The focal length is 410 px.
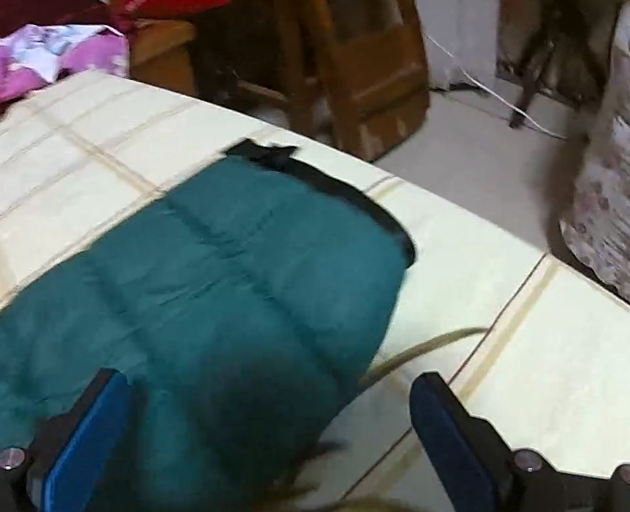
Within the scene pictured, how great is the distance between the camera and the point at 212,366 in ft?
0.397

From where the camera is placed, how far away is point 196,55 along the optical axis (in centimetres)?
79.8

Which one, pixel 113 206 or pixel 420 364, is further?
pixel 113 206

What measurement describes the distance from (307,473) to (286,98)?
86.3cm

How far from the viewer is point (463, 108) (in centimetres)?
118.2

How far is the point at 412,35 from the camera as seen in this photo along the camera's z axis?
900mm

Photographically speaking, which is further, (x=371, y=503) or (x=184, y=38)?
(x=184, y=38)

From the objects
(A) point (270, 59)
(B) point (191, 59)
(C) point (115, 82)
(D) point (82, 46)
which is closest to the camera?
(C) point (115, 82)

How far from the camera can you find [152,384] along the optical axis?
117mm

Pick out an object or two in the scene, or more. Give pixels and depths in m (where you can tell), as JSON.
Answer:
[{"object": "black cuff", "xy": [338, 191], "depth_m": 0.154}, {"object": "wooden shelf", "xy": [338, 12]}]

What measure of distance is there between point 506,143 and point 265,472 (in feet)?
3.825

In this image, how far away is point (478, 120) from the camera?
3.725 ft

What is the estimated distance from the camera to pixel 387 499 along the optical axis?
11.1cm

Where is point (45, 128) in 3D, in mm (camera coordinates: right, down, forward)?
(-261, -129, 320)

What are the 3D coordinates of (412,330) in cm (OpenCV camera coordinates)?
(3.8, 2.9, 15.3)

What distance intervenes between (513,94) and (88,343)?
4.880ft

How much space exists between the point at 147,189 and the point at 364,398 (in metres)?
0.174

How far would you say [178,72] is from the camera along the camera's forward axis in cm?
70.1
